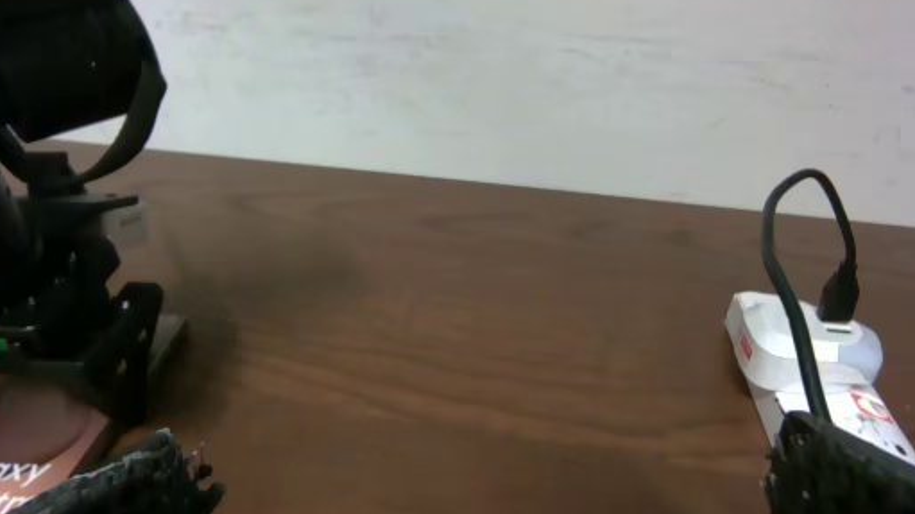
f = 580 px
fingertip plane to the black plug @ (842, 303) (millimeters): 216
required lateral move for the black plug @ (842, 303): right
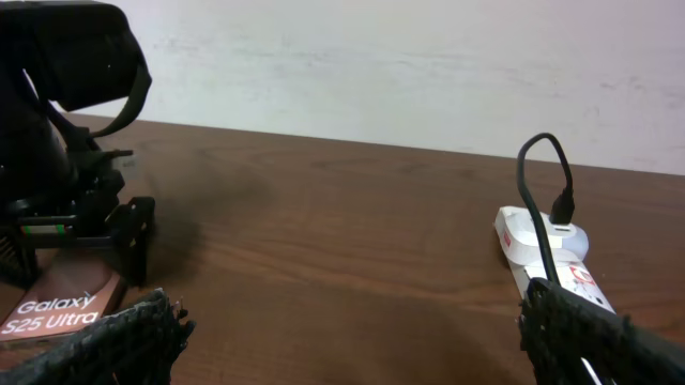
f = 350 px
fingertip plane to the black plug @ (564, 206) (millimeters): 222
required lateral move for the black plug @ (564, 206): right
